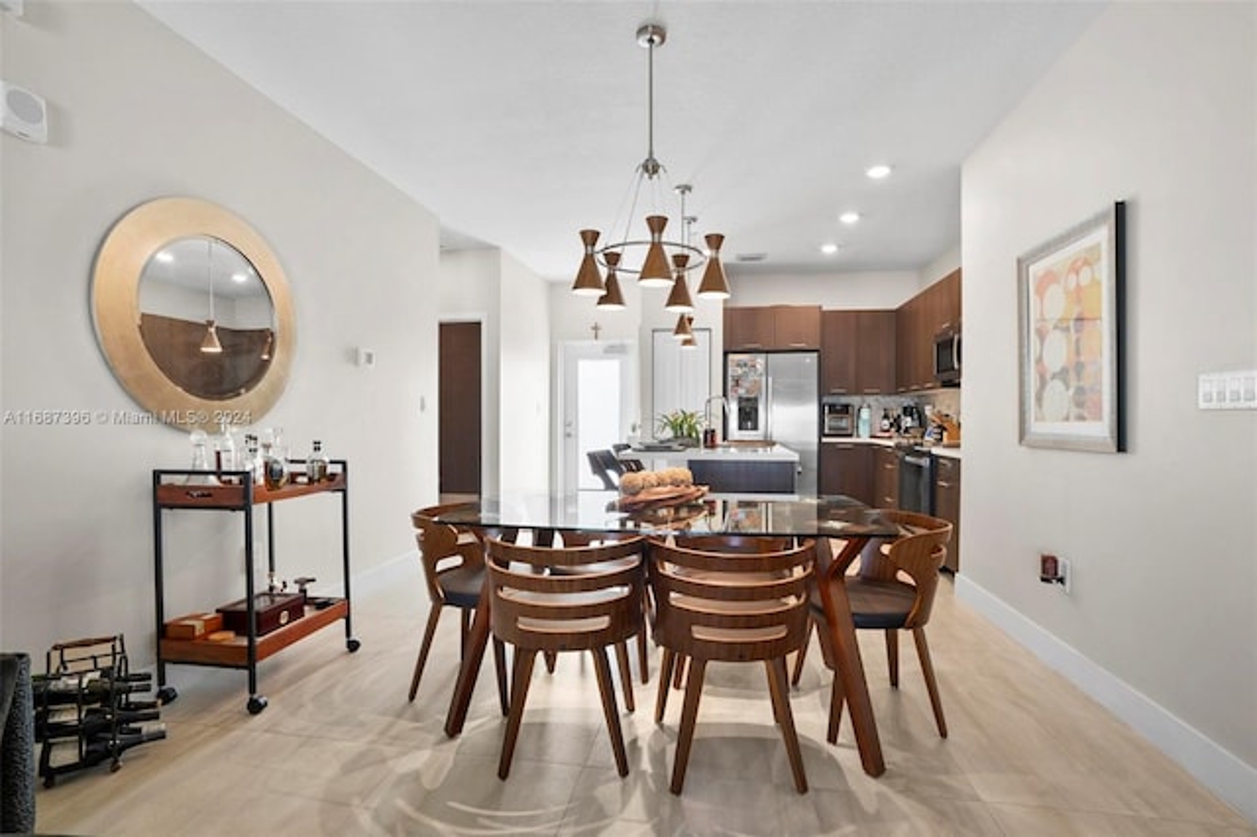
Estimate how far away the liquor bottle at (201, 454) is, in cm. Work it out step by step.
Endpoints: (203, 430), (201, 484)
Actual size ~ 21.8 cm
Size in the image = sqrt((203 - 201)**2 + (484 - 430)**2) = 54 px
Focal length ~ 690 px
Distance from the camera = focal length * actual size / size in the image = 690 * 21.8 / 54 = 278.6 cm
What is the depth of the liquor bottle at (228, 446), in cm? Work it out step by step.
Endpoints: (223, 420), (228, 471)
Actual size ~ 21.3 cm
Size in the image = sqrt((228 - 223)**2 + (471 - 420)**2) = 51 px
Distance from the camera = focal length * actual size / size in the image = 690 * 21.3 / 51 = 288.2 cm
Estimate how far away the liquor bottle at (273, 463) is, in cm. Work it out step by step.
Endpoints: (274, 443), (274, 489)
Actual size ~ 19.4 cm
Size in the image = 489 - 443 = 46 px
Distance from the camera = focal length * actual size / size in the image = 690 * 19.4 / 46 = 291.0 cm
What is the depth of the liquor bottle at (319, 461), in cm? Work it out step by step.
Endpoints: (318, 439), (316, 482)
Actual size ~ 19.8 cm
Size in the image = sqrt((318 - 316)**2 + (482 - 439)**2) = 43 px
Distance from the camera = focal length * actual size / size in the image = 690 * 19.8 / 43 = 317.7 cm
